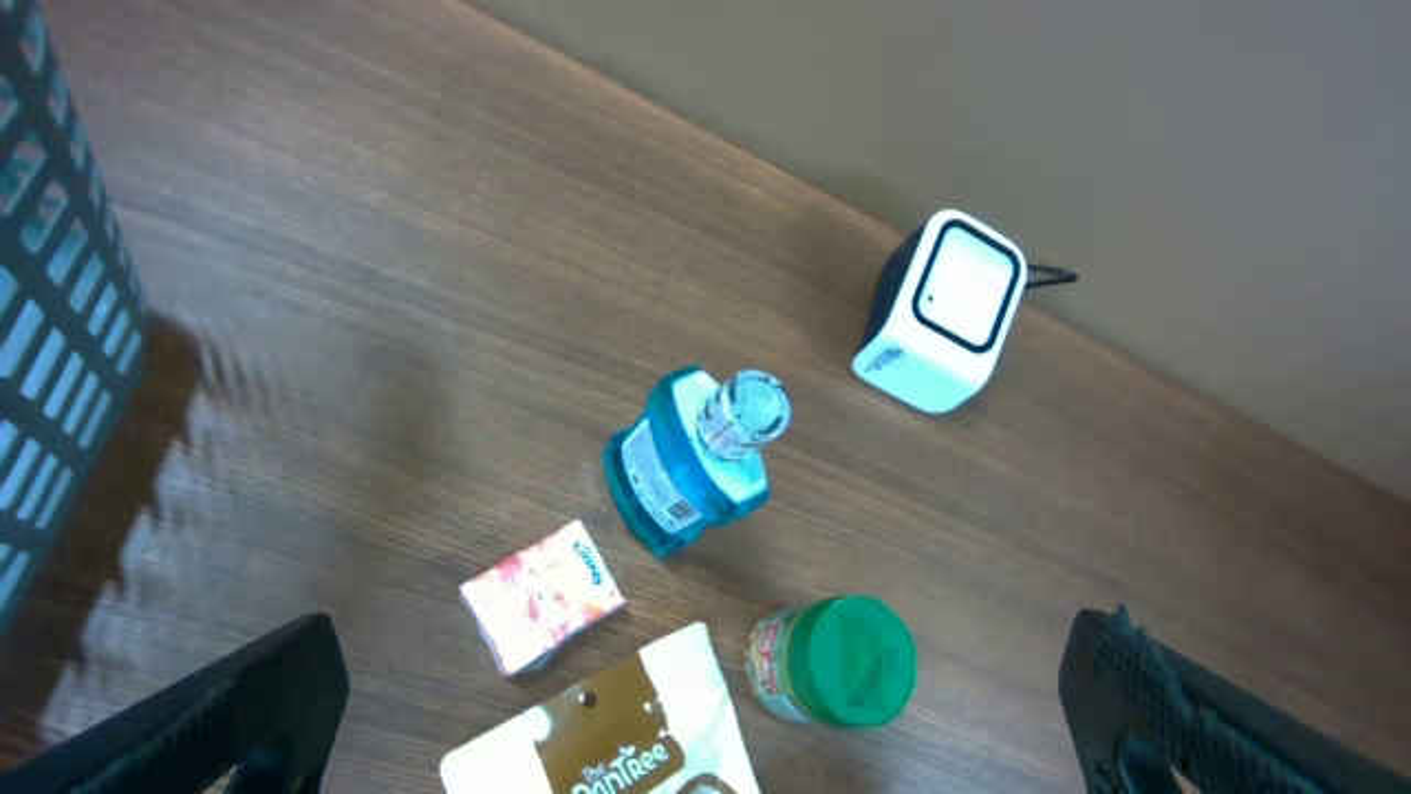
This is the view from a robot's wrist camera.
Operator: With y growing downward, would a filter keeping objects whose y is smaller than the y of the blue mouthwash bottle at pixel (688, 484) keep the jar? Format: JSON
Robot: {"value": "no"}
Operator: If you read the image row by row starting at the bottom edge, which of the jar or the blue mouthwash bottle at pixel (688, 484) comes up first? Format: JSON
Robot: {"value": "the jar"}
